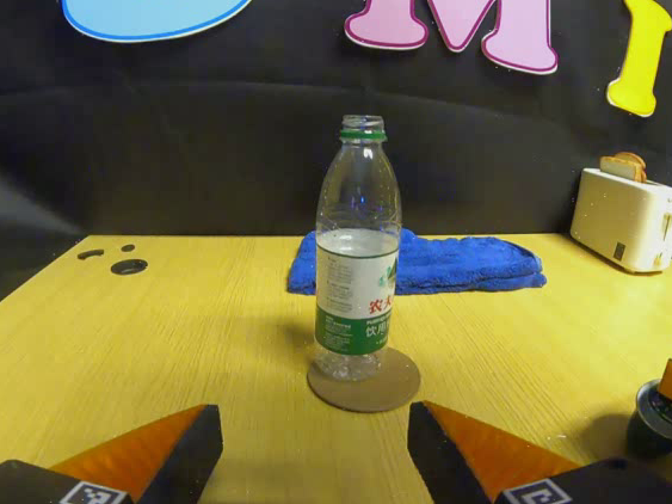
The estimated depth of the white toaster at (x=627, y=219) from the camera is 50.1 centimetres.
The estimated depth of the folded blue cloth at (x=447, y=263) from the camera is 48.5 centimetres.
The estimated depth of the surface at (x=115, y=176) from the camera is 49.4 centimetres.
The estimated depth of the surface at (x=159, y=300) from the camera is 41.1 centimetres.
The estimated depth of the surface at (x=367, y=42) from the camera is 43.3 centimetres.
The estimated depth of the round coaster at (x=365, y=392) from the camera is 29.3 centimetres.
